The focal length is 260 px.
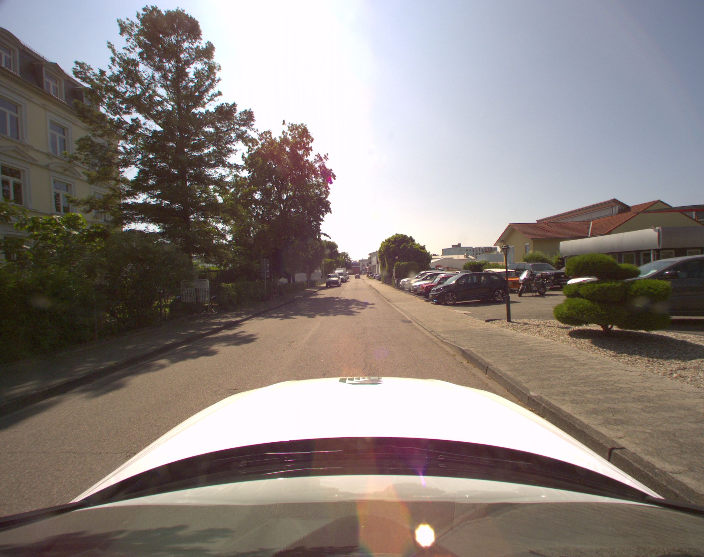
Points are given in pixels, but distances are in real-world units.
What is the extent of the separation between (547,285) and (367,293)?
42.9ft

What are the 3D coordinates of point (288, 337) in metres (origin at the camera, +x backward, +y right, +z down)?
(-7.00, -1.83, 1.58)

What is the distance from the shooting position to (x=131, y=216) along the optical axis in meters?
12.0

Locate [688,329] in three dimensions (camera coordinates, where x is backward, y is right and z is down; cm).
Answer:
(-609, 766, 121)

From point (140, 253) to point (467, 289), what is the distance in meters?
13.5

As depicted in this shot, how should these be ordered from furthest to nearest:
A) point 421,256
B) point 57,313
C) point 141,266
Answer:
1. point 421,256
2. point 141,266
3. point 57,313

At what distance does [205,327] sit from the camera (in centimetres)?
905

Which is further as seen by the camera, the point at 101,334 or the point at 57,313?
the point at 101,334

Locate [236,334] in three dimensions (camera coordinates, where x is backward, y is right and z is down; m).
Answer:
(-7.83, -3.59, 1.69)

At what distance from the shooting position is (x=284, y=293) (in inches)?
929

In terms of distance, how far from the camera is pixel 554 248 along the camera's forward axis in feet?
95.2

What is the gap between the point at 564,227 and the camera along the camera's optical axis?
30.0 meters

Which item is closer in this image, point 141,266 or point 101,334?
point 101,334

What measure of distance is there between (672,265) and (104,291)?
1530 centimetres

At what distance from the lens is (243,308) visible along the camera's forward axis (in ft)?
47.6

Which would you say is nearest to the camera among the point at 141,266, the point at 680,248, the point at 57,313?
the point at 57,313

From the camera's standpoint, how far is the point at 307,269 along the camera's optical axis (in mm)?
35651

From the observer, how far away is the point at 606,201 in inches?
1178

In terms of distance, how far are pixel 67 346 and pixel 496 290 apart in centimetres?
1554

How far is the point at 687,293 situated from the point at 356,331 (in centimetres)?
828

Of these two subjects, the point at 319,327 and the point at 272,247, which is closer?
the point at 319,327

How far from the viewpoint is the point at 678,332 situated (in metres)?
5.37

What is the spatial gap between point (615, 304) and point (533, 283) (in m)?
11.5
